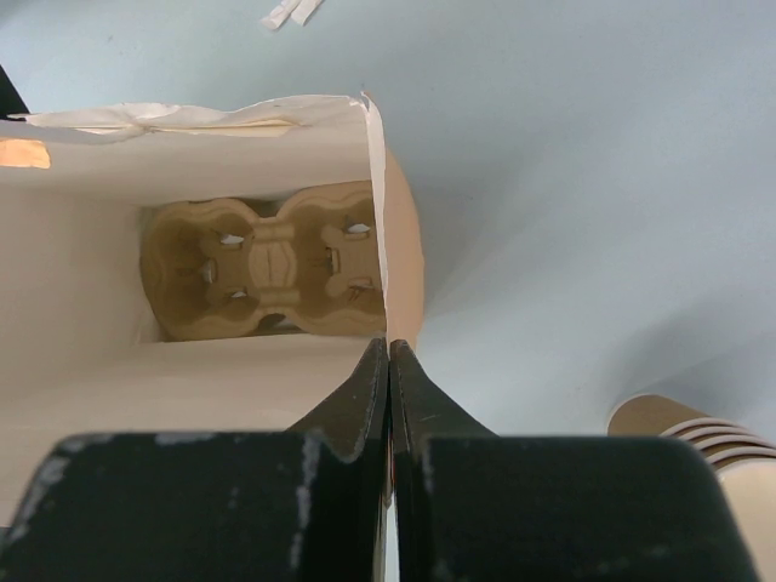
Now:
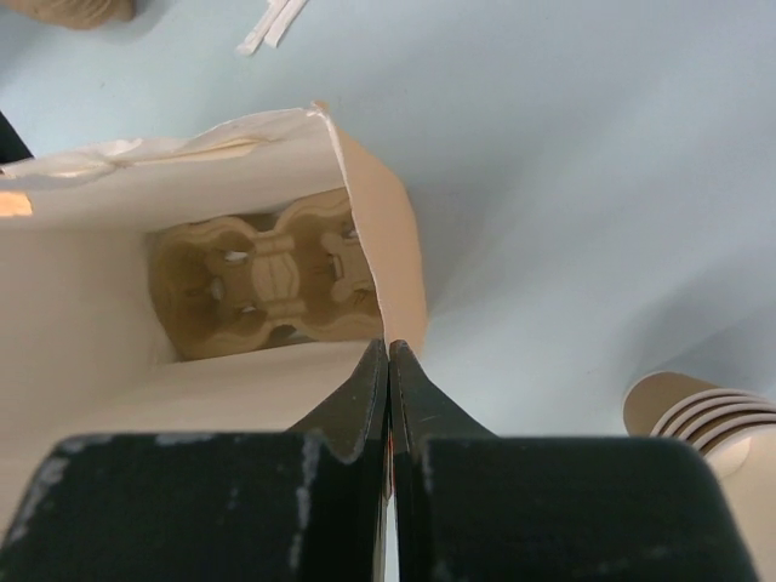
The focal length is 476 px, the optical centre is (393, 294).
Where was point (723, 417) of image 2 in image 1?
[714, 447]
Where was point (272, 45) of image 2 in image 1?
[299, 22]
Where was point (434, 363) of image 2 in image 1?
[428, 364]
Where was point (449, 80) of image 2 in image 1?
[474, 84]
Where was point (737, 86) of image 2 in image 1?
[751, 127]
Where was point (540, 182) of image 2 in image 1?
[552, 197]
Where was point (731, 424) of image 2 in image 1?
[723, 456]
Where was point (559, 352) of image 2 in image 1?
[552, 366]
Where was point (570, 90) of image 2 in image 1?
[592, 109]
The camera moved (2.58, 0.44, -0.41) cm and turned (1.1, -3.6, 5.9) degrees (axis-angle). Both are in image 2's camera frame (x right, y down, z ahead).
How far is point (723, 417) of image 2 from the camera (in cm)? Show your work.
Match in image 1: (714, 447)
Lens distortion: small
Corrected for the turn = (714, 447) rotated by (-1.1, 3.6, -5.9) degrees = (777, 427)
Disparity in x = 777 - 723 = 54 px
Pixels from centre = 777 - 393 = 384 px
Depth = (focal length · move right - pixels from centre · move ahead) / disparity = (476 · 2.58 - 384 · (-0.41)) / 54 = (1228.08 - (-157.44)) / 54 = 1385.52 / 54 = 25.7 cm
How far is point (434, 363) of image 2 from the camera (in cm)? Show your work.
Match in image 1: (428, 364)
Lens distortion: small
Corrected for the turn = (428, 364) rotated by (-1.1, 3.6, -5.9) degrees = (466, 368)
Disparity in x = 466 - 434 = 32 px
Pixels from centre = 466 - 393 = 73 px
Depth = (focal length · move right - pixels from centre · move ahead) / disparity = (476 · 2.58 - 73 · (-0.41)) / 32 = (1228.08 - (-29.93)) / 32 = 1258.01 / 32 = 39.3 cm
